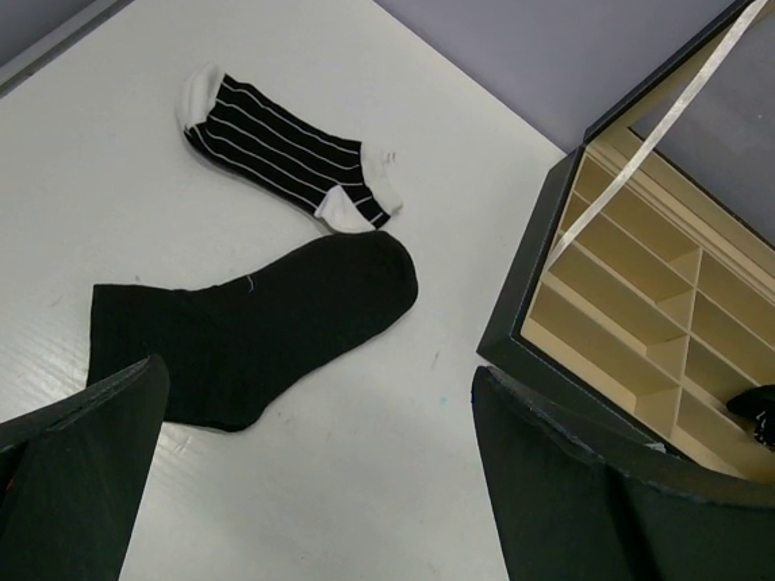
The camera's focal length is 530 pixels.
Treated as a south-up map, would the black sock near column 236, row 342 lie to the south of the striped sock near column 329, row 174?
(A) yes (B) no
B
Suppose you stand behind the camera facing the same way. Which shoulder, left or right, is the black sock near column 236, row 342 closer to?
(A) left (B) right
A
